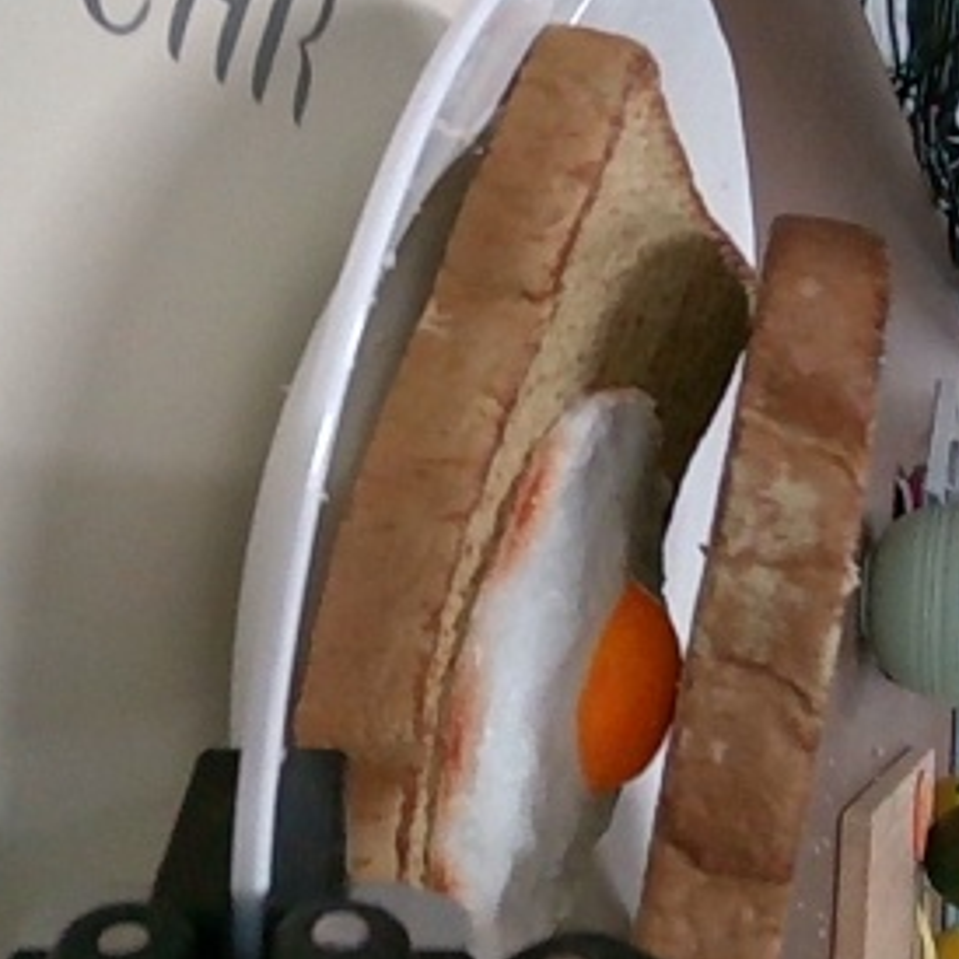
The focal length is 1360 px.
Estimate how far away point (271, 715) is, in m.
0.14
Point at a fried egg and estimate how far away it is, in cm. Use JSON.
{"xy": [624, 687], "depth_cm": 19.3}
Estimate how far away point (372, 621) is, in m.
0.17
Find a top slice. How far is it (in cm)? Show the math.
Position in the image: (785, 547)
Edge pixels: (697, 601), (849, 629)
Apparent size = sqrt((849 - 697)^2 + (629 - 601)^2) = 155 px
True size: about 1.9 cm
Distance from the camera = focal length * true size / apparent size = 1360 * 1.9 / 155 = 16.7 cm
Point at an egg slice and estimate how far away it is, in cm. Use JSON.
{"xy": [540, 645], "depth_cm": 18.5}
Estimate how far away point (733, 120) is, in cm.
26.8
